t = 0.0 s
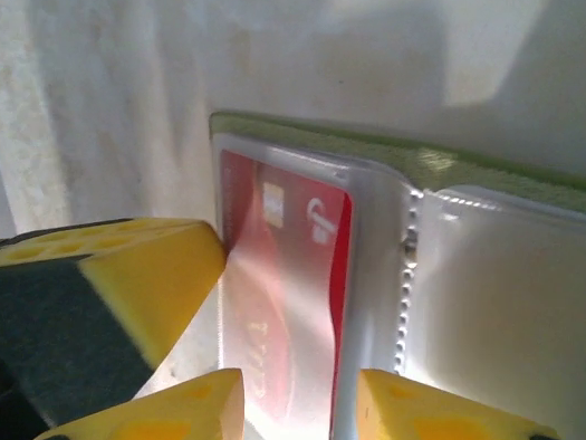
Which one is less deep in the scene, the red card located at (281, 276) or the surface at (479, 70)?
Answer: The surface at (479, 70).
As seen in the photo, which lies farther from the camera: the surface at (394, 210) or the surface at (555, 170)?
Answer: The surface at (394, 210).
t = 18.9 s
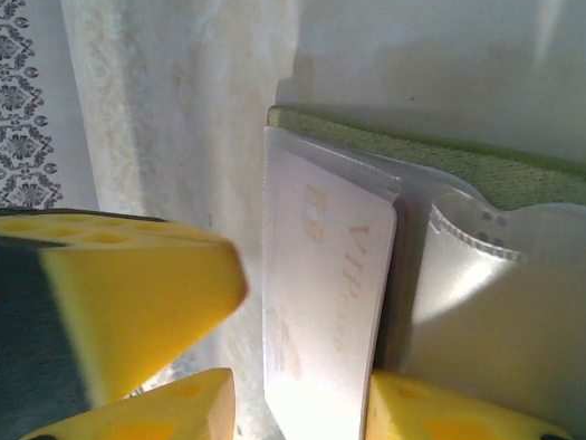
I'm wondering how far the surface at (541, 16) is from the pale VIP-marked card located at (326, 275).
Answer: 6.5 centimetres.
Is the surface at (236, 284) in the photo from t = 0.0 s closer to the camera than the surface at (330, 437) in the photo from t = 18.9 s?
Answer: No.
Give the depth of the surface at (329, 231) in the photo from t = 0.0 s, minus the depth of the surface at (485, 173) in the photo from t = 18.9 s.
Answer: 3.3 centimetres.
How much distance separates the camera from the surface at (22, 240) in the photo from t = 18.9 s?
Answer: 9.1 centimetres.
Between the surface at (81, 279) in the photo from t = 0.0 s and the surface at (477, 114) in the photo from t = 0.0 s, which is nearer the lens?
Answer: The surface at (477, 114) in the photo from t = 0.0 s.
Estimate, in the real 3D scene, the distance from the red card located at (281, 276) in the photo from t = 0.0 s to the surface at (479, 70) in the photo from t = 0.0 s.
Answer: 7.2 centimetres.
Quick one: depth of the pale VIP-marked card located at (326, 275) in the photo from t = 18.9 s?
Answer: 10.3 centimetres.
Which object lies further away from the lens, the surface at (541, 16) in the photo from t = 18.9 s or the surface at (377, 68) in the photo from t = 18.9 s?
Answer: The surface at (377, 68) in the photo from t = 18.9 s.
